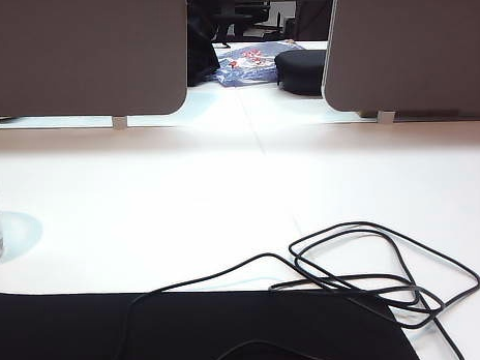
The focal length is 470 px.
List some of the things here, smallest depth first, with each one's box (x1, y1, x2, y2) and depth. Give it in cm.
black backpack: [187, 1, 219, 86]; 95.0 cm
clear plastic bag: [212, 41, 303, 87]; 98.8 cm

